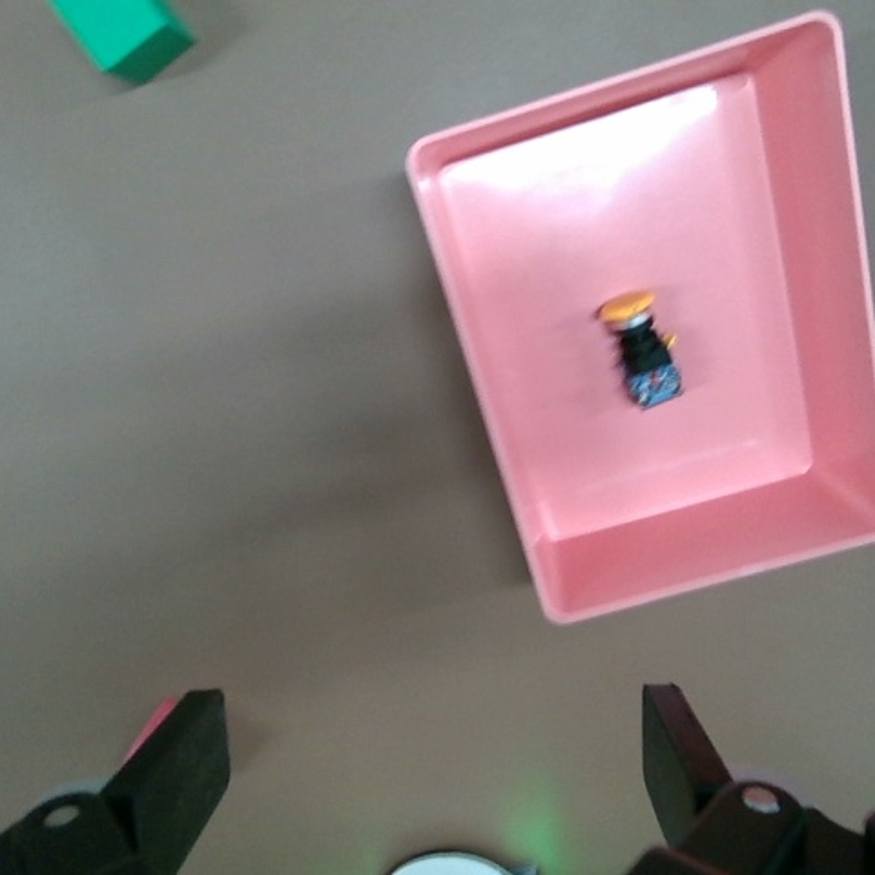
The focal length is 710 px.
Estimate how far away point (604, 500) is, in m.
0.56
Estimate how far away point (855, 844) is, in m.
0.10
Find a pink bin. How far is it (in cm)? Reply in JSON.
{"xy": [693, 177], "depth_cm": 48.5}
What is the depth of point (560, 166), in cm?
48.2
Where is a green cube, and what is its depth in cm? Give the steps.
Pixel: (132, 37)
Opposite edges: (79, 41), (194, 41)
Apparent span = 194 - 79 = 115 px
Physical span ≈ 6.6 cm
Distance from the camera = focal length · physical span / apparent span = 710 · 6.6 / 115 = 40.7 cm
